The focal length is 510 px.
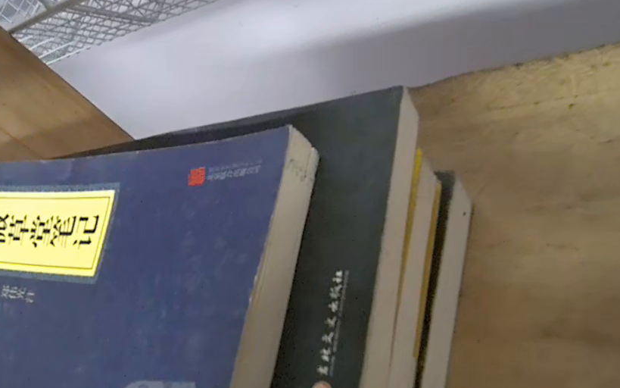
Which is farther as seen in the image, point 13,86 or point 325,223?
point 13,86

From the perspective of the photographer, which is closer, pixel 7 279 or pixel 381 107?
pixel 381 107

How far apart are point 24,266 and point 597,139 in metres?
0.198

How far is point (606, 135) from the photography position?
164 millimetres

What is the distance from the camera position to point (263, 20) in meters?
0.455

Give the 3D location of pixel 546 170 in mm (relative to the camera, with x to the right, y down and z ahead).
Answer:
(72, -7, 168)

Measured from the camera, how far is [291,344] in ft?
0.423

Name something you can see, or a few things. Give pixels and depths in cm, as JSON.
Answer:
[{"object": "black book", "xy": [333, 308], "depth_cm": 12.8}, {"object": "yellow label", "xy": [33, 234], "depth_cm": 18.2}]

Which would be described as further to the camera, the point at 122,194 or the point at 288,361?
the point at 122,194

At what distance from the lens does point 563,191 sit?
16.2 centimetres

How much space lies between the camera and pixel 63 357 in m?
0.156

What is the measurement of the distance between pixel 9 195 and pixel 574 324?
0.201m

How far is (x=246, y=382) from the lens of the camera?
0.401 feet

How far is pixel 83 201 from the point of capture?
17.2 cm

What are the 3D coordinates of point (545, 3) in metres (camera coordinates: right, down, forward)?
(0.156, -0.120, 0.363)

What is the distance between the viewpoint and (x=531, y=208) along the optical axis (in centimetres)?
16.5

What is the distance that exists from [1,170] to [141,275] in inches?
3.97

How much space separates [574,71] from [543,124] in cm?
2.1
